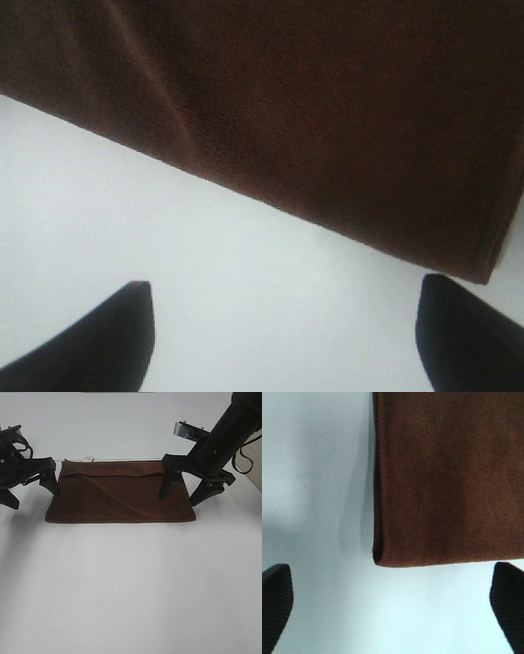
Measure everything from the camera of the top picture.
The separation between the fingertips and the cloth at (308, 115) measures 89 mm.
